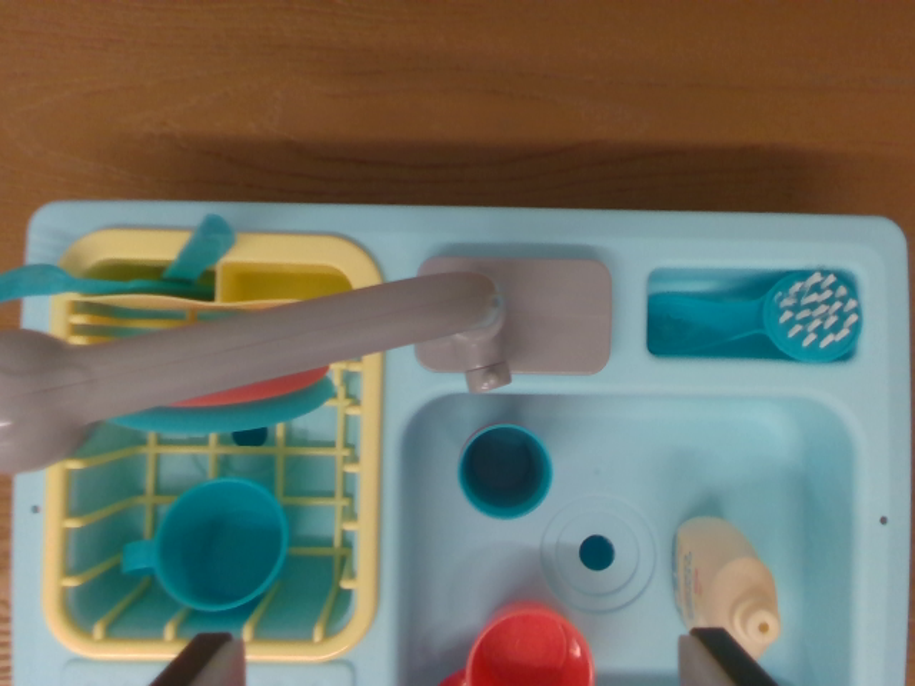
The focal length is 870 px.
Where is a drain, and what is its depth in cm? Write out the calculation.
Position in the image: (595, 550)
Edges: (542, 554), (655, 554)
Size in the image = 655 - 542 = 113 px
Physical size ≈ 5.8 cm
Depth = focal length × physical size / size in the image = 870 × 5.8 / 113 = 44.7 cm
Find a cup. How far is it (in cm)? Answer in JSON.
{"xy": [506, 472], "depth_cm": 43.1}
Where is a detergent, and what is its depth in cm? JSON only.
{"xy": [721, 579], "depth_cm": 36.8}
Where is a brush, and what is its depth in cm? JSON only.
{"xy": [801, 316], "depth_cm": 37.5}
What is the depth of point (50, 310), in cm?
38.5
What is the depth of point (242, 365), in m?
0.213
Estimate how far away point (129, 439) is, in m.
0.422
